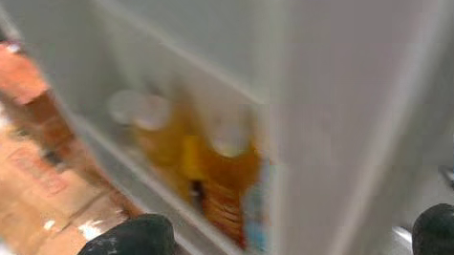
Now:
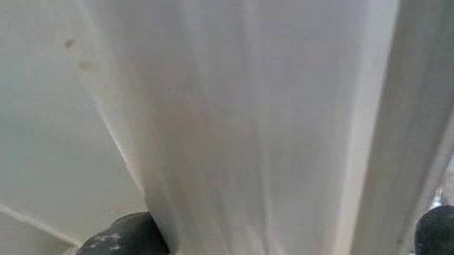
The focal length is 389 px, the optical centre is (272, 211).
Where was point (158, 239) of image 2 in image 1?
on the gripper
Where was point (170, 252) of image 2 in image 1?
on the gripper
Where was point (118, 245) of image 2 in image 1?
on the gripper
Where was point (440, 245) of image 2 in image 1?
on the gripper
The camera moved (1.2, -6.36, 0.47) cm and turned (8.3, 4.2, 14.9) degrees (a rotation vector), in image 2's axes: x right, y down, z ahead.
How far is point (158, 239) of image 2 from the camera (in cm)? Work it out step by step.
Match in image 1: it moves with the camera, so can't triangulate
Estimated depth ≈ 8.5 cm
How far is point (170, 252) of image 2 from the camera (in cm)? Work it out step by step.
Match in image 1: it moves with the camera, so can't triangulate
Estimated depth ≈ 9.1 cm
